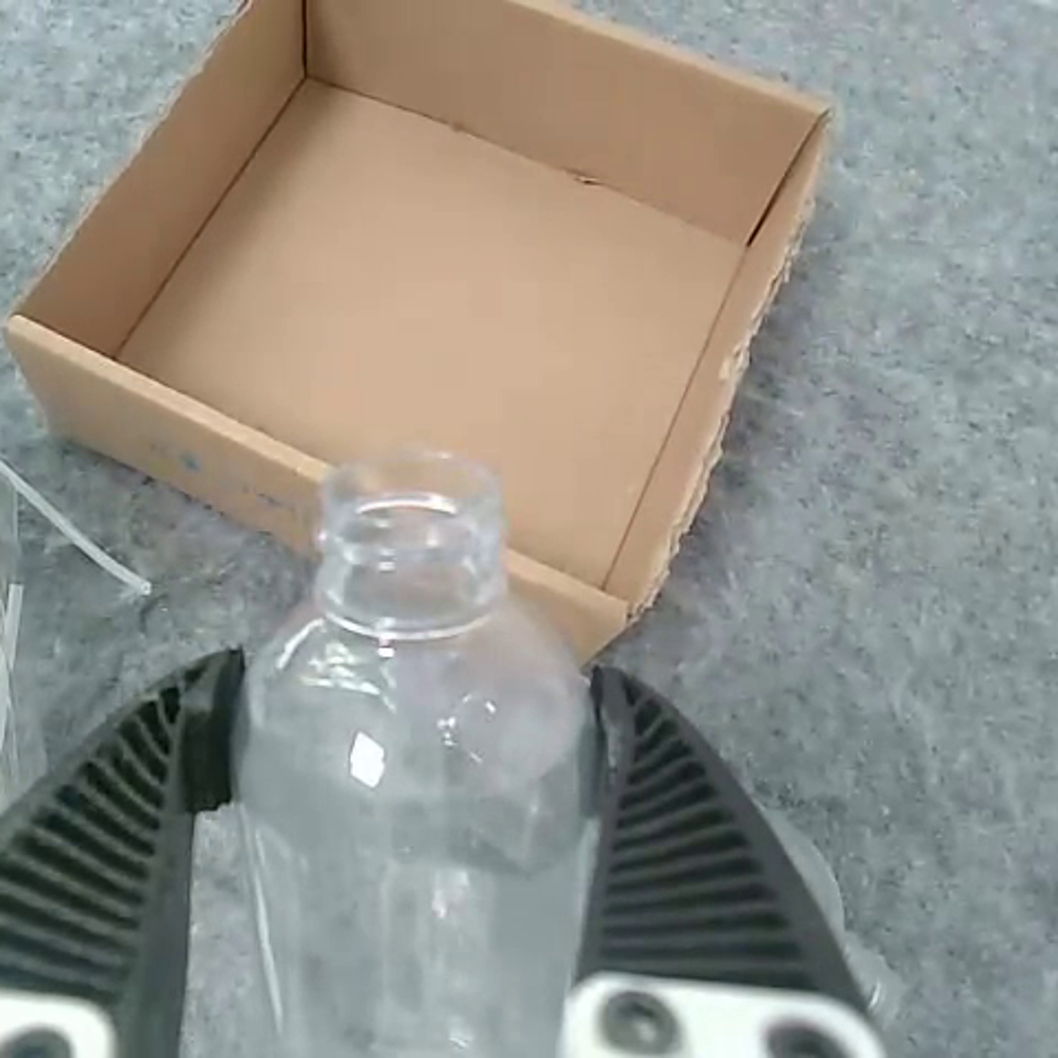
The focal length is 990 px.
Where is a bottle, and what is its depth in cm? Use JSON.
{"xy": [417, 732], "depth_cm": 12.0}
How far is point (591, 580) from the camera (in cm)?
26.7
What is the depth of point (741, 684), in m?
0.257
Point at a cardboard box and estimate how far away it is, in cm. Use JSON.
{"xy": [486, 230], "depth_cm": 31.7}
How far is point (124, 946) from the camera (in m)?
0.085
